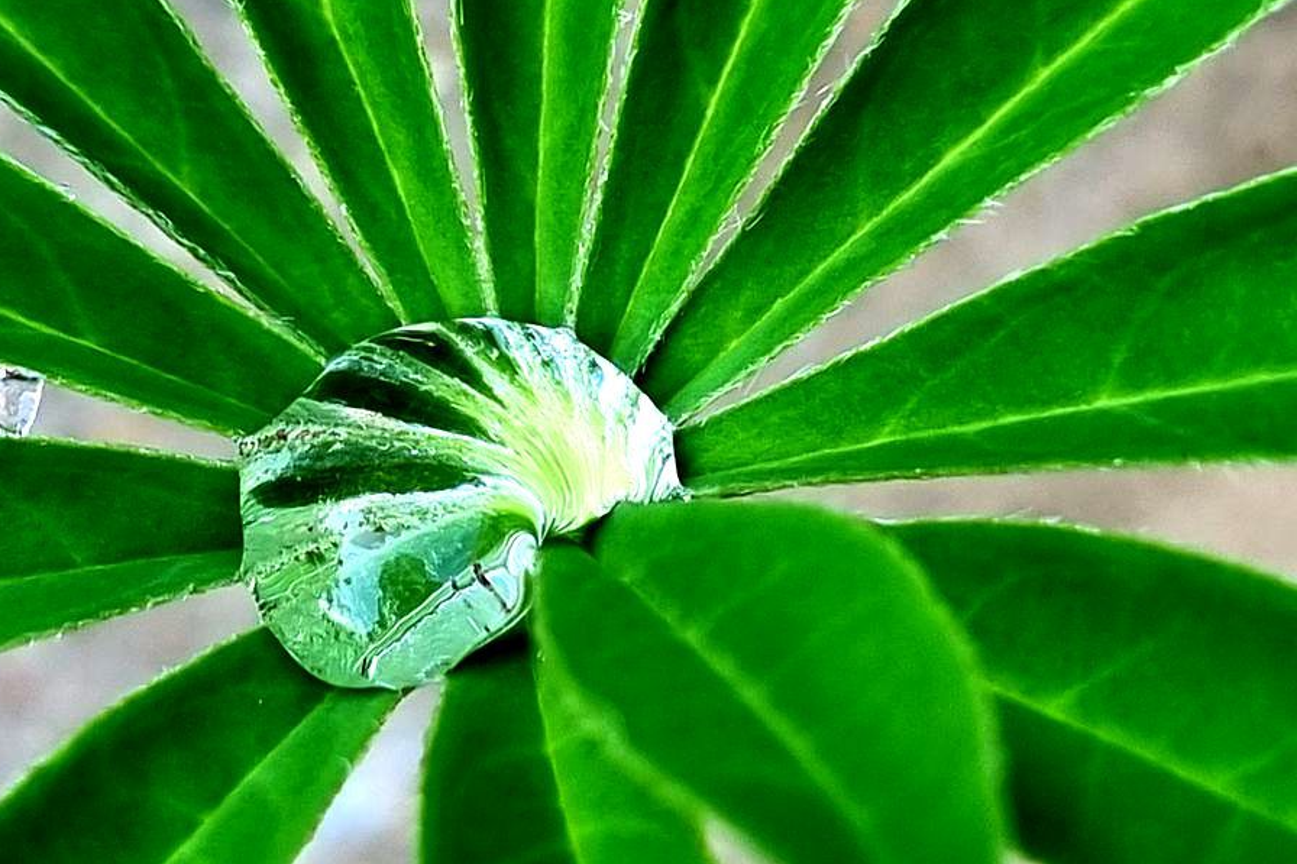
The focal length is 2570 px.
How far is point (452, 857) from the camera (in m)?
0.064
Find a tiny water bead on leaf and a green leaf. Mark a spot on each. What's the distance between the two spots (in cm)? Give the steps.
Tiny water bead on leaf: at (436, 492), depth ≈ 6.9 cm
Green leaf: at (801, 706), depth ≈ 4.9 cm
Gap across the image ≈ 0.8 cm
Depth gap = 6.9 − 4.9 = 2.0 cm
Distance = √(gap across the image² + depth gap²) = √(0.8² + 2.0²) = 2.2 cm
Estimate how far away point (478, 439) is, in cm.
7.0
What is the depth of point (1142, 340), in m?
0.070
